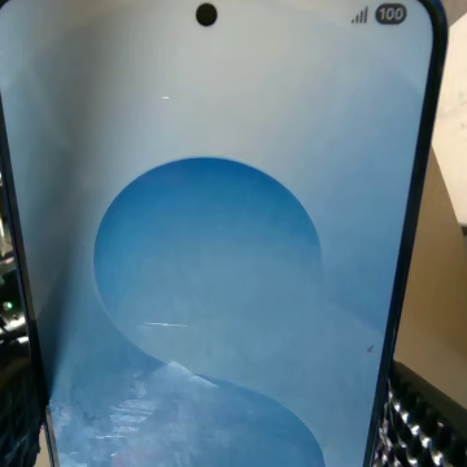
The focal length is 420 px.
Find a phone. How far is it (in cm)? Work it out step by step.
Position in the image: (215, 123)
Edges: (13, 233), (413, 233)
Size in pixels = 413 - 13 = 400 px
Actual size ~ 7.5 cm
Depth = focal length * actual size / size in pixels = 420 * 7.5 / 400 = 7.9 cm
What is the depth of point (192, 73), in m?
0.070
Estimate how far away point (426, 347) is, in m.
0.892
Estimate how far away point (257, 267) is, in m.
0.080
